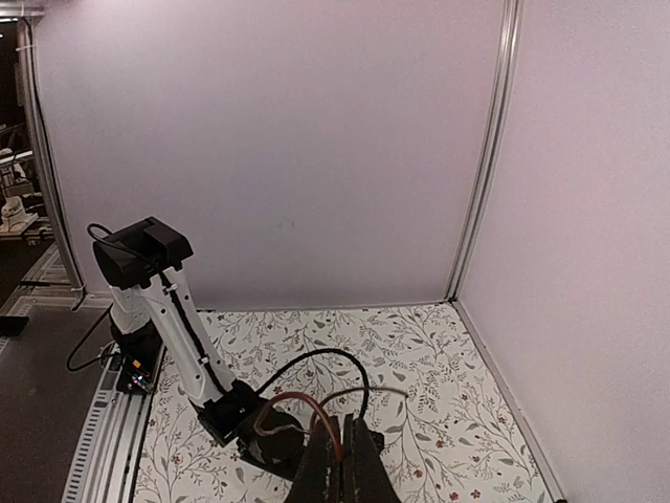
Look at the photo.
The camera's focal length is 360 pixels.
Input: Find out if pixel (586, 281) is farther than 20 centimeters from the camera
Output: yes
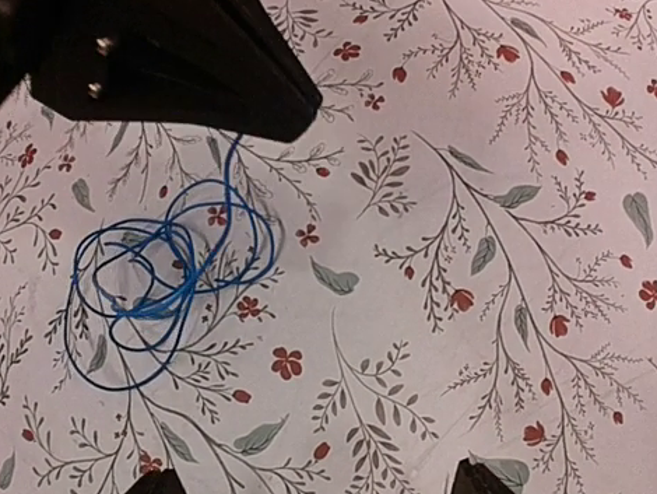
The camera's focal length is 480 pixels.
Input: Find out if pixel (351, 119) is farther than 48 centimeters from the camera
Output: no
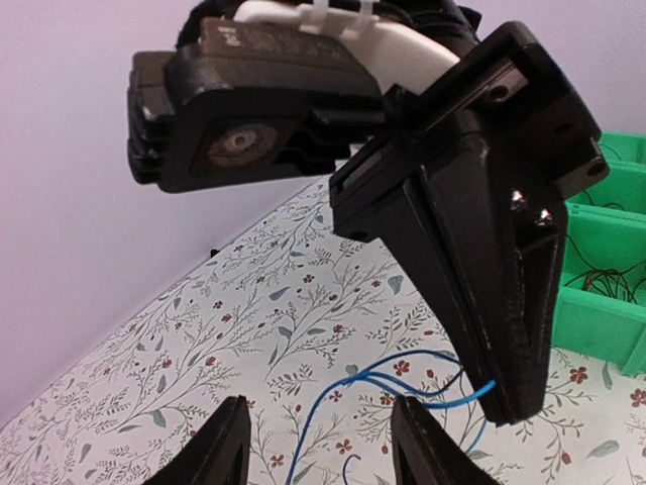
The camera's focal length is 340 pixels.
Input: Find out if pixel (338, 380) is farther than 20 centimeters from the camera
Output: yes
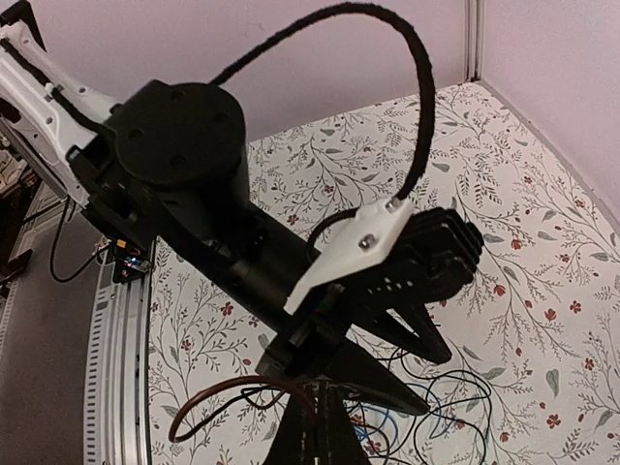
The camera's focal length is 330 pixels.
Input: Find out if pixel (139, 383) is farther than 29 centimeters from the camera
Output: yes
